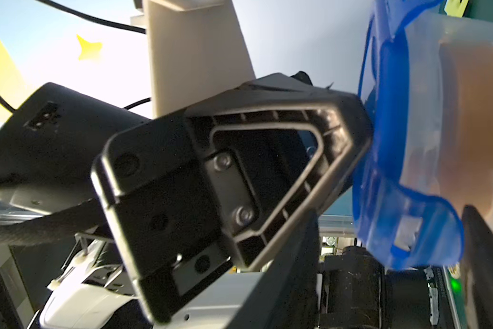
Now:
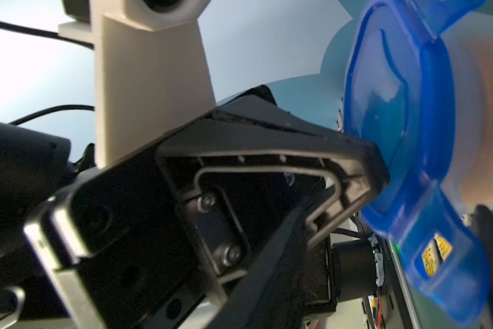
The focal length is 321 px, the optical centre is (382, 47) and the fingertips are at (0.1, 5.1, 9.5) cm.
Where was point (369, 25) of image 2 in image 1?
[370, 34]
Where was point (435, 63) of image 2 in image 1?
[393, 61]
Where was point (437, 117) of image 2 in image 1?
[391, 114]
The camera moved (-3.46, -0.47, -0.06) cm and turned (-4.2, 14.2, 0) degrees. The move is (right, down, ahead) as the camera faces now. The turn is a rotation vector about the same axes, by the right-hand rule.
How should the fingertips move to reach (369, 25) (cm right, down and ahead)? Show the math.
In image 1: (370, 34)
Lens distortion: small
Without the rotation = (370, 34) rotated by (4.2, -14.2, 0) degrees = (288, 9)
Disparity in x = 288 - 369 = -81 px
Pixels from centre = 288 - 382 = -94 px
Depth = (focal length · move right - pixels from centre · move ahead) / disparity = (321 · (-3.46) - (-94) · (-0.06)) / (-81) = (-1110.66 - 5.64) / (-81) = -1116.3 / (-81) = 13.8 cm
Right of the camera = (x - centre x) · depth / focal length = (369 - 382) · 13.8 / 321 = -0.6 cm
Down from the camera = (y - centre y) · depth / focal length = (25 - 47) · 13.8 / 321 = -0.9 cm
From the fingertips = (right, down, depth) - fingertips = (-0.6, -0.9, 13.8) - (0.1, 5.1, 9.5) = (-0.7, -6.0, 4.3) cm
Between the fingers? no
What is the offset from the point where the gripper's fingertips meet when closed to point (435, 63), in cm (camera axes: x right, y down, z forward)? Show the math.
In image 1: (393, 61)
Lens distortion: small
Without the rotation = (393, 61) rotated by (4.2, -14.2, 0) degrees = (312, 37)
Disparity in x = 312 - 435 = -123 px
Pixels from centre = 312 - 382 = -70 px
Depth = (focal length · move right - pixels from centre · move ahead) / disparity = (321 · (-3.46) - (-70) · (-0.06)) / (-123) = (-1110.66 - 4.2) / (-123) = -1114.86 / (-123) = 9.1 cm
Right of the camera = (x - centre x) · depth / focal length = (435 - 382) · 9.1 / 321 = 1.5 cm
Down from the camera = (y - centre y) · depth / focal length = (63 - 47) · 9.1 / 321 = 0.5 cm
From the fingertips = (right, down, depth) - fingertips = (1.5, 0.5, 9.1) - (0.1, 5.1, 9.5) = (1.4, -4.6, -0.4) cm
Between the fingers? no
